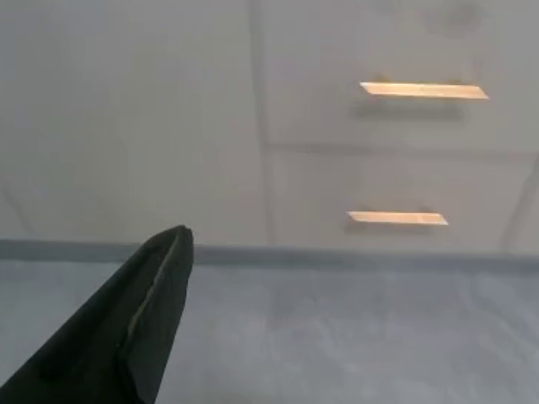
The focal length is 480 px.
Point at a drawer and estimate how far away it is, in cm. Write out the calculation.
Pixel: (329, 185)
Opposite edges: (270, 199), (515, 204)
Apparent span = √((515 − 270)² + (204 − 199)²) = 245 px
Physical span ≈ 37.1 cm
Depth = focal length × physical span ÷ apparent span = 480 × 37.1 ÷ 245 = 72.7 cm
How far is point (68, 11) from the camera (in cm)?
51.7
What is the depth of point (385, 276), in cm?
89.1
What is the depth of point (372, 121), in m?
0.617
